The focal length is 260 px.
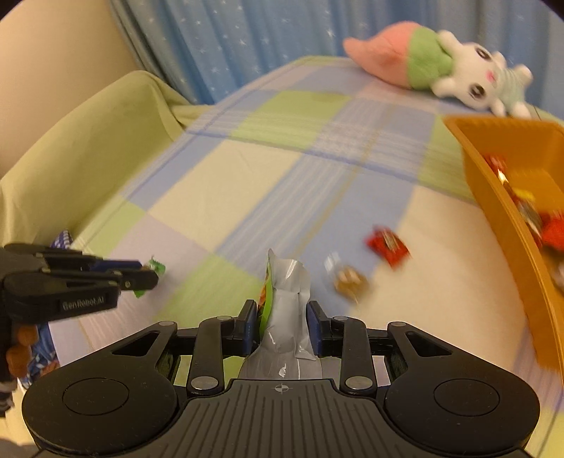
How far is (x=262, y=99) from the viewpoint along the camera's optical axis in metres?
0.458

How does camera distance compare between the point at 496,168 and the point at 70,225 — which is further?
the point at 70,225

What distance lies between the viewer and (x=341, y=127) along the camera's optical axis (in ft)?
1.120

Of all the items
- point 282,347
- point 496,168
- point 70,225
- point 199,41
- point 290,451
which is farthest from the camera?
point 70,225

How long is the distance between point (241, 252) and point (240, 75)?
940 millimetres

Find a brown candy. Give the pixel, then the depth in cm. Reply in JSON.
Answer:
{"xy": [349, 280], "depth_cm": 20.0}

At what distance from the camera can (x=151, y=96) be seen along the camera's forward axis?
3.313ft

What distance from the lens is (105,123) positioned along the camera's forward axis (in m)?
0.894

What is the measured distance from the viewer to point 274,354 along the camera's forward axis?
114 mm

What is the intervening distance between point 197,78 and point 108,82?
51.4 cm

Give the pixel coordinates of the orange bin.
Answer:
[493, 197]

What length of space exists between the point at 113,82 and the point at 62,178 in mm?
603

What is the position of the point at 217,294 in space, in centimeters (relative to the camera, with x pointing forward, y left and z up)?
(23.2, 5.8, -4.5)

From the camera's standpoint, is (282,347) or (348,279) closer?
(282,347)

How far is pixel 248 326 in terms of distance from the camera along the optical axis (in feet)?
0.326

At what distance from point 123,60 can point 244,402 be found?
1.626 m

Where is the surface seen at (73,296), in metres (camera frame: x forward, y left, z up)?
(0.122, 0.126, -0.032)

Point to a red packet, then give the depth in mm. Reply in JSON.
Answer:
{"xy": [387, 245], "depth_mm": 203}

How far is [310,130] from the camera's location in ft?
1.159

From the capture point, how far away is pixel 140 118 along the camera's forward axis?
3.338 ft
